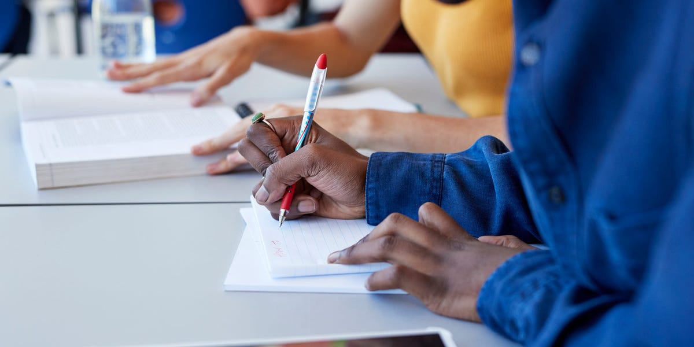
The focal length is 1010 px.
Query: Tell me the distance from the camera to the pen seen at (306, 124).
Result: around 0.770m
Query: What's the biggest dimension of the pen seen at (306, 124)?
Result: around 0.135m
